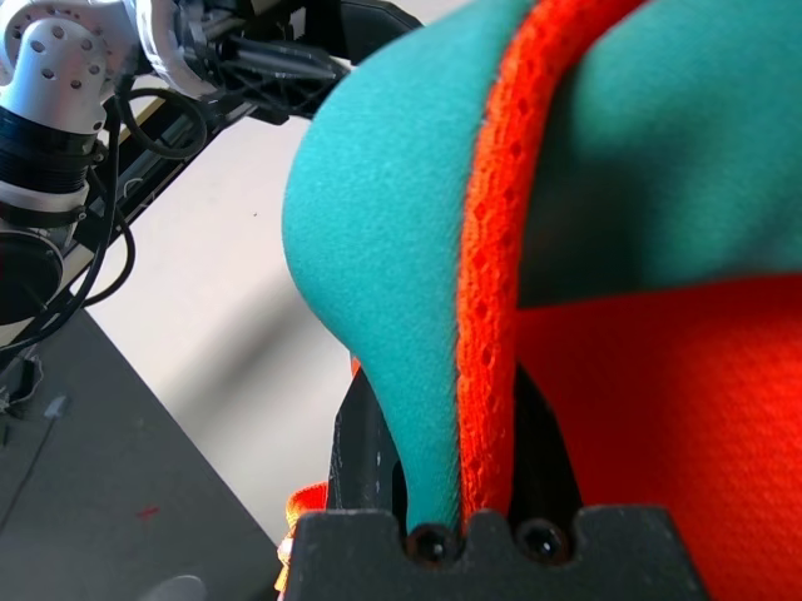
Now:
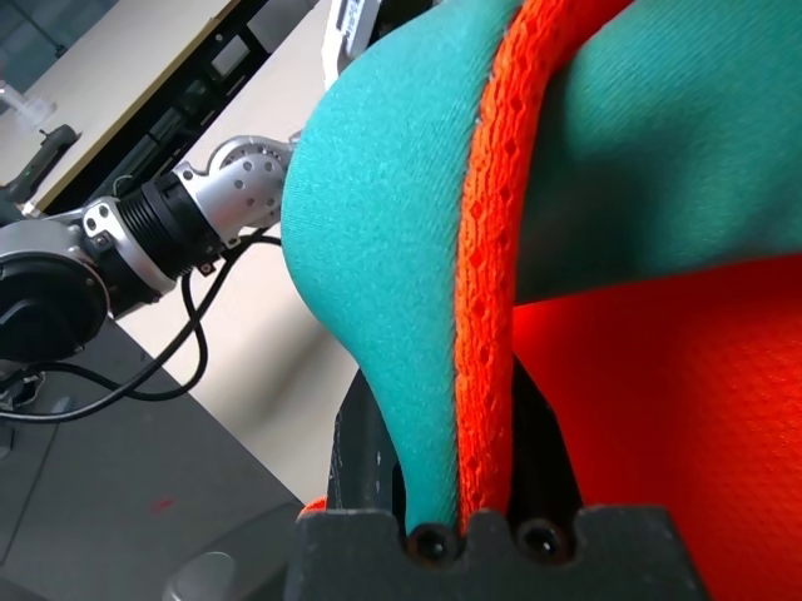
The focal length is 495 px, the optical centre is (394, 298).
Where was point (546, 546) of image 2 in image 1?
on the gripper
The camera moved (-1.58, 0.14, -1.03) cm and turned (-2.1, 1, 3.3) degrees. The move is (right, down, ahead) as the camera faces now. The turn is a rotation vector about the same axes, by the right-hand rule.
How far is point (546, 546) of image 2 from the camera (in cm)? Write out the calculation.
Match in image 1: it moves with the camera, so can't triangulate
Estimated depth ≈ 6.4 cm
